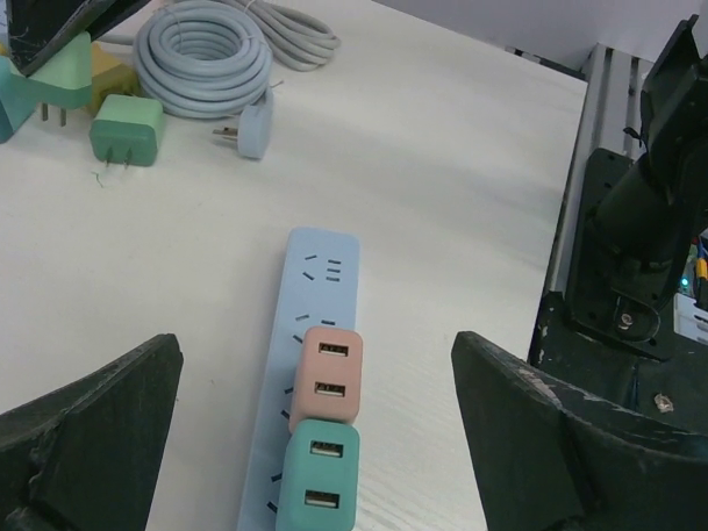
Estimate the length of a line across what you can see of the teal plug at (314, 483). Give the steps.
Actual span ~ 2.8 cm
Edge pixels: (281, 479), (356, 489)
Span in pixels = sqrt((356 - 281)**2 + (489 - 479)**2) = 76 px
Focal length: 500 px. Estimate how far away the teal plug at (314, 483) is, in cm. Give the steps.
Distance from the camera = focal length * actual span / span in pixels = 500 * 2.8 / 76 = 18.4 cm
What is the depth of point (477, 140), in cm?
43.1
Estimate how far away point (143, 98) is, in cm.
35.8
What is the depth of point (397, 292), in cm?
32.6
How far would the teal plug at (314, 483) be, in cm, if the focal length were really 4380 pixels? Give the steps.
Distance from the camera = focal length * actual span / span in pixels = 4380 * 2.8 / 76 = 161.4 cm
